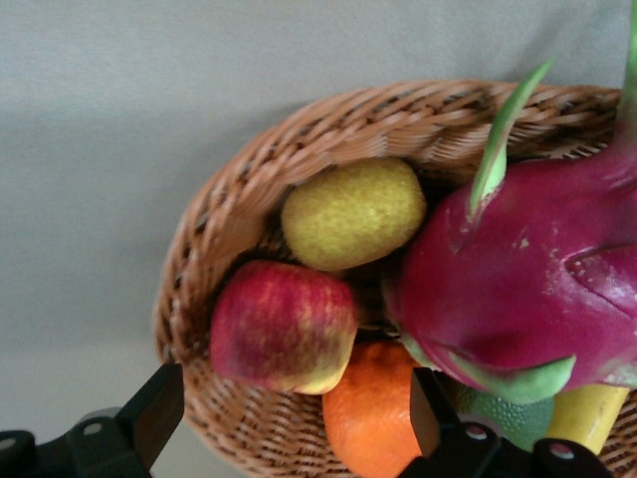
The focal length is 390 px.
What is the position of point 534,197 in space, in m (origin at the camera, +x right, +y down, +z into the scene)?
(0.077, -0.017, 0.139)

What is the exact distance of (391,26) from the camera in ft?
0.631

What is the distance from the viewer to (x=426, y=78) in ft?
0.666

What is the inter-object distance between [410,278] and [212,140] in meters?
0.128

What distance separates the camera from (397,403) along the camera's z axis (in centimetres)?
19.4

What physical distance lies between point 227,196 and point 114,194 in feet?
0.337

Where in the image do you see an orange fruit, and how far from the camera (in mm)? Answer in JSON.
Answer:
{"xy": [372, 422], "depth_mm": 195}

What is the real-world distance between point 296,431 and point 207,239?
14.5cm

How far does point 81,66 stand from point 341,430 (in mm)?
231

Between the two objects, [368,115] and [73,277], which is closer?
[368,115]

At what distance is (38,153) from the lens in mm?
209

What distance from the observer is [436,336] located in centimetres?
16.1

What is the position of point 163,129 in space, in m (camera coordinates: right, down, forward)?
(-0.085, -0.061, 0.207)

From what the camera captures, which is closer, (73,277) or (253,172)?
(253,172)

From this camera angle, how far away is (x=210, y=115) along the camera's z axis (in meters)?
0.205

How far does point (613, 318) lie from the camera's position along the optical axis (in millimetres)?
128

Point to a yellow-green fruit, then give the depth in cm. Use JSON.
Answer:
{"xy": [354, 211], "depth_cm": 15.8}

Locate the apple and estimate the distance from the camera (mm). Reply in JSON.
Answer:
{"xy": [284, 326], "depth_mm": 166}

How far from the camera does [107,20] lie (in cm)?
18.7
